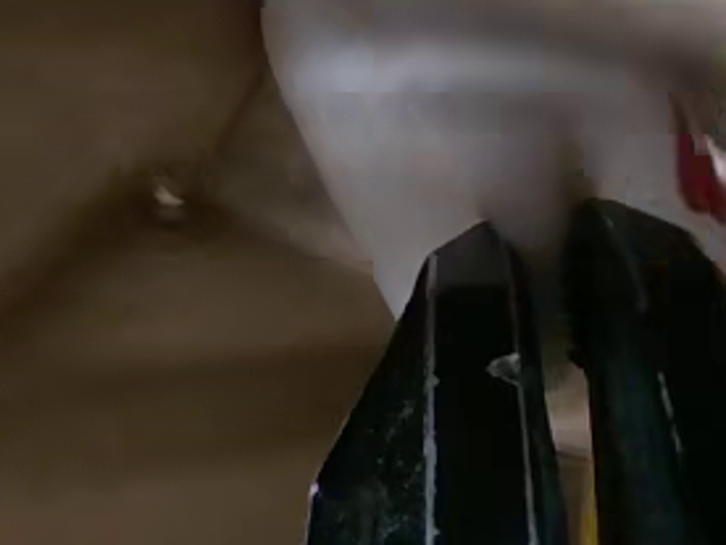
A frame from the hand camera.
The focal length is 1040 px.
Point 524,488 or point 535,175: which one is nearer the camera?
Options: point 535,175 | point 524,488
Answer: point 524,488
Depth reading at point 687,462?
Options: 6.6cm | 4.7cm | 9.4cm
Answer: 6.6cm
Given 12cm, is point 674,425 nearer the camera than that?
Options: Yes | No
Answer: Yes
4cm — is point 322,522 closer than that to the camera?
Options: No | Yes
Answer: No
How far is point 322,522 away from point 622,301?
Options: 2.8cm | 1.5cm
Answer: 2.8cm
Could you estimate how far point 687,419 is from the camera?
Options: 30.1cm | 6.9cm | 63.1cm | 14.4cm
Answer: 6.9cm
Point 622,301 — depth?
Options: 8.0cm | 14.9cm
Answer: 8.0cm
